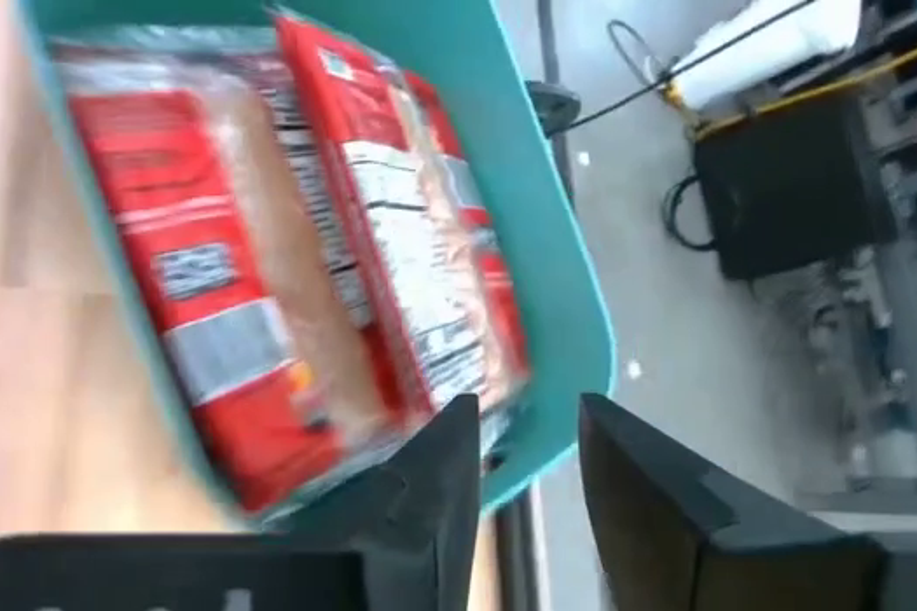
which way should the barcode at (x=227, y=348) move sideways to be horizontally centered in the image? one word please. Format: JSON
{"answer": "right"}
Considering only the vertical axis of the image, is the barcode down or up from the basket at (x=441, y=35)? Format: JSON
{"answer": "down"}
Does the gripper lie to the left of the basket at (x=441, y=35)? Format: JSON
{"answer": false}
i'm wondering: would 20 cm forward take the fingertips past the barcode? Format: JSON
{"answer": true}
